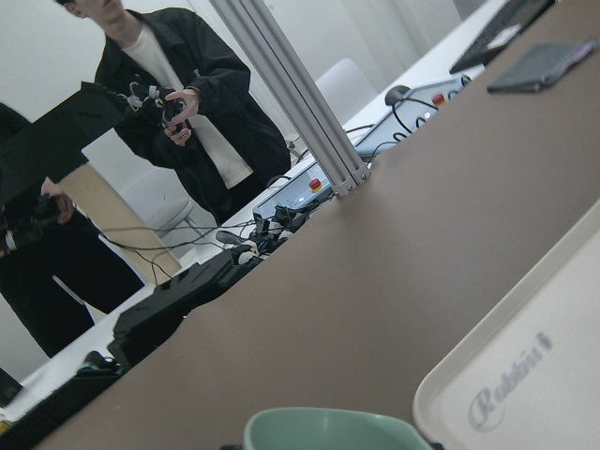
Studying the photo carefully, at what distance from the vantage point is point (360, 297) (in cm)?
50.5

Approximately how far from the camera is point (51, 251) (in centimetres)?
150.6

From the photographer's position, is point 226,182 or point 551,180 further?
point 226,182

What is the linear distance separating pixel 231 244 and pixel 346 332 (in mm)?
645

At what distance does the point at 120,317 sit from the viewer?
2.685 ft

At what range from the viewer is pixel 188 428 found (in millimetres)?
492

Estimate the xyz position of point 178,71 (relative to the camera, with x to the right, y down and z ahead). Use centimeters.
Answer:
(-44.4, -56.9, 158.9)

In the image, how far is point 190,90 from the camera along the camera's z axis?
1411mm

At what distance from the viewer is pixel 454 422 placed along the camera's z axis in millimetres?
318

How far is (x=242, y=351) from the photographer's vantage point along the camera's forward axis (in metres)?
0.56

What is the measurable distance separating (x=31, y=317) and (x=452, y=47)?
5.671 ft

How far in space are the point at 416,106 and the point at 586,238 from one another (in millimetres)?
820

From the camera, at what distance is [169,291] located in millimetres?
807

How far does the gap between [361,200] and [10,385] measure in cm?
109.7

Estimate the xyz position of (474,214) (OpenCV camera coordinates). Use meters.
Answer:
(0.203, -0.016, 0.507)

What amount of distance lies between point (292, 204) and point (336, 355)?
0.68m

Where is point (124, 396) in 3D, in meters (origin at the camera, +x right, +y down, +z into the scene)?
(-0.258, 0.247, 0.639)

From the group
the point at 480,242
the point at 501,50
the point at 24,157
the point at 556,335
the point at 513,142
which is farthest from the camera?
the point at 24,157

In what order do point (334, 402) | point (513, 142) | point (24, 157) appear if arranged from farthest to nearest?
point (24, 157)
point (513, 142)
point (334, 402)

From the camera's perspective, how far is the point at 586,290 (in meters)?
0.34

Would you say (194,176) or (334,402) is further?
(194,176)

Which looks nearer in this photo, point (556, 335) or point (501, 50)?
point (556, 335)

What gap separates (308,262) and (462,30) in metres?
1.31
